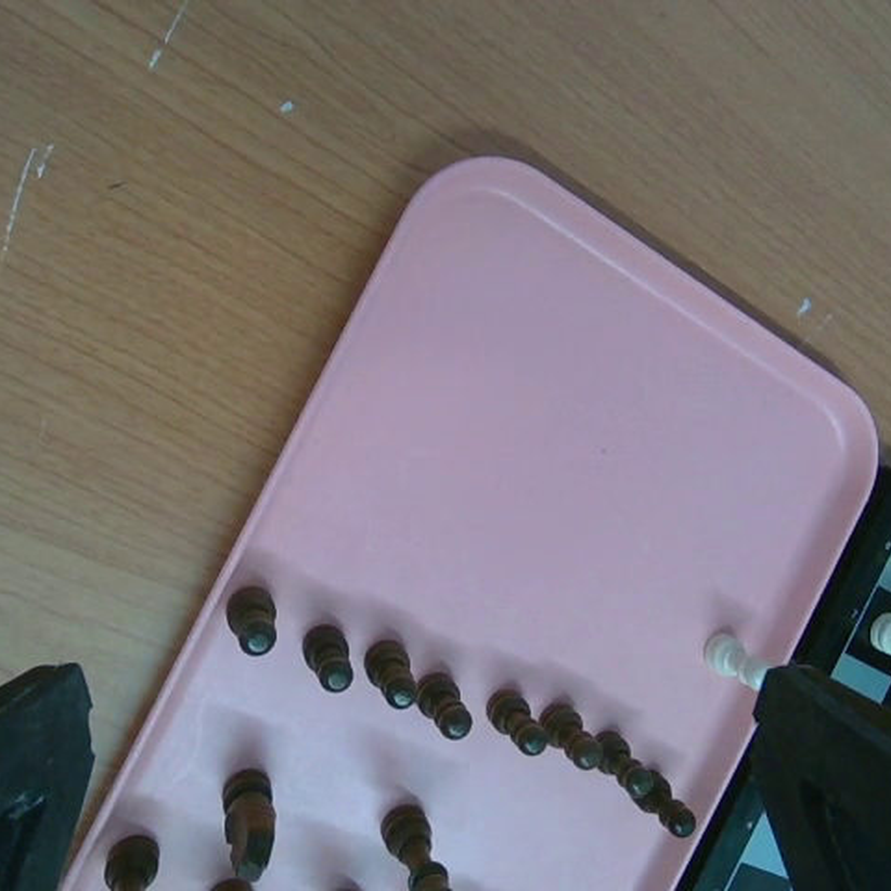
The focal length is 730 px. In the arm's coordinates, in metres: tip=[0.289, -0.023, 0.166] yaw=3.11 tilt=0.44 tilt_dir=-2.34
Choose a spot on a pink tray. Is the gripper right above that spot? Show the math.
Pink tray: at (559, 468)
Going straight down, the gripper lands at: (284, 506)
Offset right in the image ≈ 0.100 m
Offset up in the image ≈ 0.008 m
Image right, in the arm's axes = (cos(yaw), sin(yaw)) = (cos(3.11), sin(3.11)) = (-1.000, 0.032)
Image up, in the arm's axes = (-sin(yaw), cos(yaw)) = (-0.032, -1.000)
Move = offset right × image right + offset up × image up = 0.100 × (-1.000, 0.032) + 0.008 × (-0.032, -1.000) = (-0.100, -0.005) m
Target = tip + move = (0.289, -0.023) + (-0.100, -0.005) = (0.189, -0.028) m
Length of the move = √((-0.100)² + (-0.005)²) = 0.100 m
Lined up (within 0.02 m)? 0.100 ≥ 0.02, so no
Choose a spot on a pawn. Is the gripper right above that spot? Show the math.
Pawn: at (439, 704)
Going straight down, the gripper lands at: (284, 506)
Offset right in the image ≈ 0.049 m
Offset up in the image ≈ -0.068 m
Image right, in the arm's axes = (cos(yaw), sin(yaw)) = (cos(3.11), sin(3.11)) = (-1.000, 0.032)
Image up, in the arm's axes = (-sin(yaw), cos(yaw)) = (-0.032, -1.000)
Move = offset right × image right + offset up × image up = 0.049 × (-1.000, 0.032) + (-0.068) × (-0.032, -1.000) = (-0.047, 0.070) m
Target = tip + move = (0.289, -0.023) + (-0.047, 0.070) = (0.242, 0.047) m
Length of the move = √((-0.047)² + 0.070²) = 0.084 m
Lined up (within 0.02 m)? 0.084 ≥ 0.02, so no
